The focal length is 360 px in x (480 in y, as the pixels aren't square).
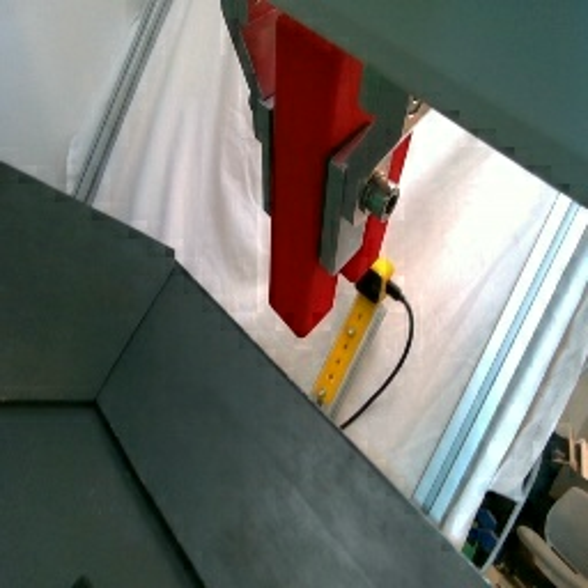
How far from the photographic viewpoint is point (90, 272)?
19.23 inches

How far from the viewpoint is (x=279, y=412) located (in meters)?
0.467

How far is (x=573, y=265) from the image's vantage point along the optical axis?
42.4 centimetres

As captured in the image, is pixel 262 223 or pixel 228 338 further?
pixel 262 223

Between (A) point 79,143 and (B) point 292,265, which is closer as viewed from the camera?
(B) point 292,265

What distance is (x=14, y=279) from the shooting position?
0.405 metres

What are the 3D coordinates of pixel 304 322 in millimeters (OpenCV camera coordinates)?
(7, 8, 153)

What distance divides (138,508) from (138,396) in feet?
0.383

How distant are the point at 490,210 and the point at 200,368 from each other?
0.446 m

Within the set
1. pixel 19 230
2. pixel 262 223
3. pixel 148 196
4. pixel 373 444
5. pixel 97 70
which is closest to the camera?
pixel 19 230

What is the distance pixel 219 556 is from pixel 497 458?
1.101 ft

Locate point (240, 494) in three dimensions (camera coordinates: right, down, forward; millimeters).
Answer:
(-53, 168, 404)

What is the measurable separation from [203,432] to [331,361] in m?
0.199

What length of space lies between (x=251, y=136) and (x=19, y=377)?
0.542m

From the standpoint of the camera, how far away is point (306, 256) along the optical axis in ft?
0.431

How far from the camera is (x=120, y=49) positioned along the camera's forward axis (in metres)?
0.924

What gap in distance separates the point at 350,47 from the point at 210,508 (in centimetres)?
39.8

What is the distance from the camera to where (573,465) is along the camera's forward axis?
3.366 metres

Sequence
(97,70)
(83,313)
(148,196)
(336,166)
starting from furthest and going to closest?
1. (97,70)
2. (148,196)
3. (83,313)
4. (336,166)

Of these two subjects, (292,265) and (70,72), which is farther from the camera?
(70,72)

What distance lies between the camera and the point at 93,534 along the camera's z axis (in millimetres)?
335

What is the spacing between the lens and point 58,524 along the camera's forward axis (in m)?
0.321

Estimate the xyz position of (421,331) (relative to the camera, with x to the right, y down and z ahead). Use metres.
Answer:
(0.196, 0.039, 0.525)
